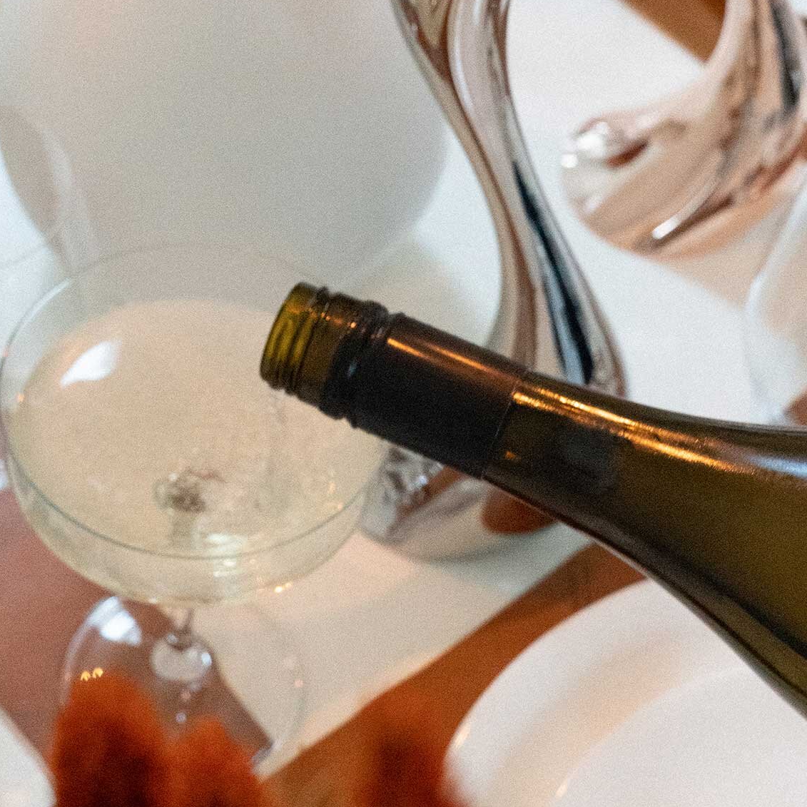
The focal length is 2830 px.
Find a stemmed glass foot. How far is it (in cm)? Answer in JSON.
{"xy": [198, 666], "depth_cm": 80.8}
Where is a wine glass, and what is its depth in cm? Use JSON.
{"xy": [179, 478], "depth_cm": 76.8}
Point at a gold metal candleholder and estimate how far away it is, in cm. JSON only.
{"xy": [748, 65], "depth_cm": 90.6}
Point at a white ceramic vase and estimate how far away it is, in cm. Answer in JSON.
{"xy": [224, 26], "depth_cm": 79.4}
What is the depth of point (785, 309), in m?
0.84
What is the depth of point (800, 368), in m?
0.84
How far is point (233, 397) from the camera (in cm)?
77.9
